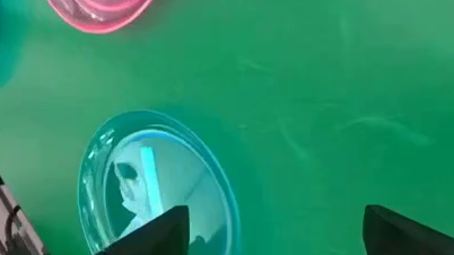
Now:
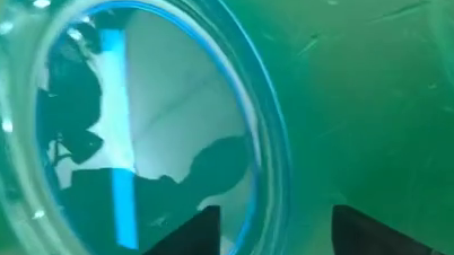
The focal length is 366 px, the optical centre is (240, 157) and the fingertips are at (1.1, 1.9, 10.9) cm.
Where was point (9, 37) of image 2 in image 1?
[92, 159]
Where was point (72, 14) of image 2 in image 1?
[125, 143]
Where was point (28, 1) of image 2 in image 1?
[102, 141]
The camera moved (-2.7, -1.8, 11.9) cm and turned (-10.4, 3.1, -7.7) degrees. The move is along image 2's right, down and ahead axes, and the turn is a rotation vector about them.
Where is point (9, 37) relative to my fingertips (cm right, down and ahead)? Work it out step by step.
Same point in image 1: (92, 159)
Lens distortion: small
Without the rotation = (92, 159) rotated by (10.4, -3.1, 7.7) degrees = (71, 69)
Shift in x = 71 − 9 = 62 px
Pixels from centre = 71 − 240 = -169 px
Depth = (focal length × move right − pixels from centre × move ahead) ÷ shift = (366 × (-2.7) − (-169) × 11.9) ÷ 62 = (-988.2 − (-2011.1)) ÷ 62 = 1022.9 ÷ 62 = 16.5 cm
Right of the camera = (x − centre x) × depth ÷ focal length = (9 − 240) × 16.5 ÷ 366 = -10.4 cm
Down from the camera = (y − centre y) × depth ÷ focal length = (37 − 157) × 16.5 ÷ 366 = -5.4 cm
From the fingertips = (right, down, depth) − fingertips = (-10.4, -5.4, 16.5) − (1.1, 1.9, 10.9) = (-11.5, -7.3, 5.6) cm
Between the fingers? no
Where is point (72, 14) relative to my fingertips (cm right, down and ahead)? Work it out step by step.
Same point in image 1: (125, 143)
Lens distortion: too large to triangulate
Estimated depth ≈ 14.8 cm
Right of the camera = (x − centre x) × depth ÷ focal length = (72 − 240) × 14.8 ÷ 366 = -6.8 cm
Down from the camera = (y − centre y) × depth ÷ focal length = (14 − 157) × 14.8 ÷ 366 = -5.8 cm
From the fingertips = (right, down, depth) − fingertips = (-6.8, -5.8, 14.8) − (1.1, 1.9, 10.9) = (-7.9, -7.7, 3.9) cm
Between the fingers? no
